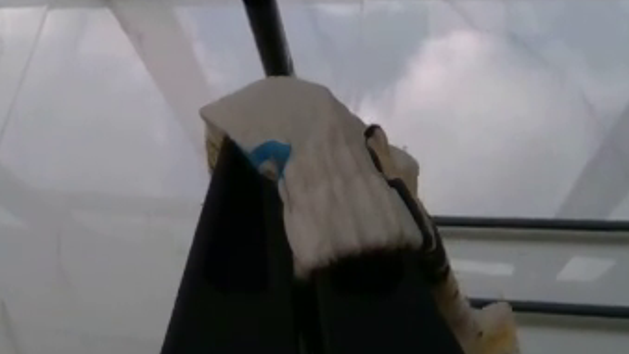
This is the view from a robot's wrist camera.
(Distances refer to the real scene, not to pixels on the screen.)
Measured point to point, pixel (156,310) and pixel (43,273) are 0.9 feet apart.
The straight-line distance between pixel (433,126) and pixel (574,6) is 1.4 feet.
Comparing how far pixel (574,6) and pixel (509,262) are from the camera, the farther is pixel (574,6).
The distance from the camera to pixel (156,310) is 3.9 feet.
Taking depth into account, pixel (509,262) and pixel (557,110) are 1.1 feet apart.
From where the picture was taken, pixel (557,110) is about 4.2 feet away.
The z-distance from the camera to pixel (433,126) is 4.2 feet.
